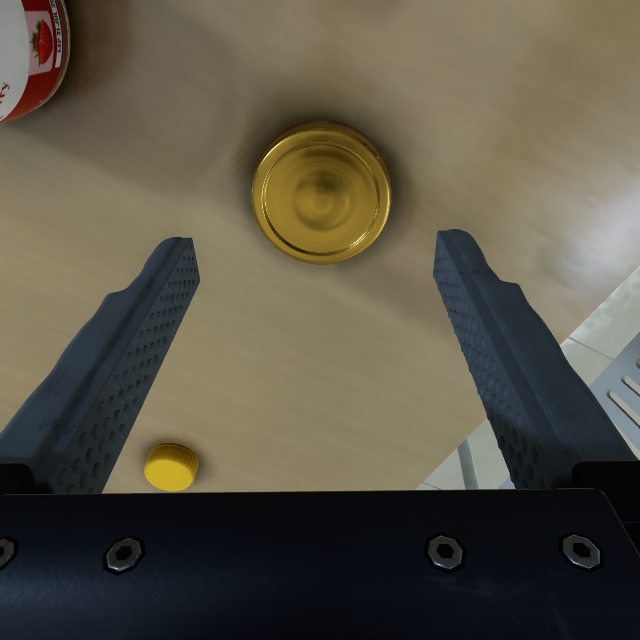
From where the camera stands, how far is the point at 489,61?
187mm

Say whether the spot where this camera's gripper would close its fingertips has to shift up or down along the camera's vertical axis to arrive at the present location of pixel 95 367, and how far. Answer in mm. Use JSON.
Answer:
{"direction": "down", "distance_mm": 32}

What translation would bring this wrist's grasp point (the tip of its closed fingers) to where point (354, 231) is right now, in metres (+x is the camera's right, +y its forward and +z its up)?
(0.017, 0.046, 0.017)

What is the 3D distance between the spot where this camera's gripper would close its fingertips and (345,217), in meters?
0.050

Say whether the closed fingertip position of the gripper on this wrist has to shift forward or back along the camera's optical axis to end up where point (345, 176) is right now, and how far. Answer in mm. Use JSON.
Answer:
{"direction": "forward", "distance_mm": 33}

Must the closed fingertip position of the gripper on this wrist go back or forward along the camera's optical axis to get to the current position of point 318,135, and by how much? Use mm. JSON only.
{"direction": "forward", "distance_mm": 23}

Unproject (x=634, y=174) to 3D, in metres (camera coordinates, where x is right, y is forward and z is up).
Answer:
(0.135, 0.209, 0.062)

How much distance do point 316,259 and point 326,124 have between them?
57mm

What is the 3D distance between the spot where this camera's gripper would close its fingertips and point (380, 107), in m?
0.076

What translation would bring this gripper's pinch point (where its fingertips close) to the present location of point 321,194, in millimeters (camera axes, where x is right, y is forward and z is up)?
(2, 37, 31)

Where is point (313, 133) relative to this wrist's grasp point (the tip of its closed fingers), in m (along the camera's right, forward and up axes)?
(-0.001, 0.023, 0.051)

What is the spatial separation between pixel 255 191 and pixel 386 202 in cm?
5.5

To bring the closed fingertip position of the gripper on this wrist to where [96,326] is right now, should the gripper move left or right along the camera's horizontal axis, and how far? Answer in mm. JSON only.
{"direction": "left", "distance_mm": 52}

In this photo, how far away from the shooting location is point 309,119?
0.200m

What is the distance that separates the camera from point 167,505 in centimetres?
6.2

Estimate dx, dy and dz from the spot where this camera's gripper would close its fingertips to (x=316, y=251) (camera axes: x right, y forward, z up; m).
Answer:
(0.000, 0.051, 0.009)

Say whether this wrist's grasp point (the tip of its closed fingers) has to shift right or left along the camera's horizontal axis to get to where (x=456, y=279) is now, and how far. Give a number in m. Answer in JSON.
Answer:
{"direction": "right", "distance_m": 0.040}

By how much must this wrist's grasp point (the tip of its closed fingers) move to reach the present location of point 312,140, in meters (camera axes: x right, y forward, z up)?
(-0.001, 0.025, 0.049)

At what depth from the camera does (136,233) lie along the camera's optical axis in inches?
9.03

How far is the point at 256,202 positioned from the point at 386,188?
55 mm
